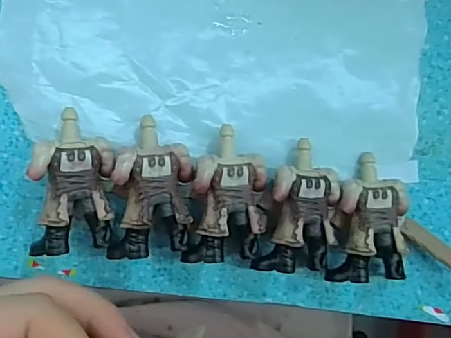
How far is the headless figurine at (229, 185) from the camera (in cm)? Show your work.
Edges: (230, 124), (209, 263)
Actual size ≈ 6.3 cm
Size in pixels = √((230 − 209)² + (263 − 124)²) = 141 px
Focal length ≈ 490 px
Depth = focal length × actual size / size in pixels = 490 × 6.3 / 141 = 21.9 cm
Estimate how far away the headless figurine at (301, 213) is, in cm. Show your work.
Edges: (306, 137), (267, 270)
Actual size ≈ 6.4 cm
Size in pixels = √((306 − 267)² + (270 − 137)²) = 139 px
Depth = focal length × actual size / size in pixels = 490 × 6.4 / 139 = 22.6 cm
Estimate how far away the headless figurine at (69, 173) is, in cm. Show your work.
Edges: (63, 109), (68, 252)
Actual size ≈ 6.1 cm
Size in pixels = √((68 − 63)² + (252 − 109)²) = 143 px
Depth = focal length × actual size / size in pixels = 490 × 6.1 / 143 = 20.9 cm
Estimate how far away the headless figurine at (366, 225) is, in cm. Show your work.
Edges: (369, 152), (364, 283)
Actual size ≈ 6.2 cm
Size in pixels = √((369 − 364)² + (283 − 152)²) = 131 px
Depth = focal length × actual size / size in pixels = 490 × 6.2 / 131 = 23.2 cm
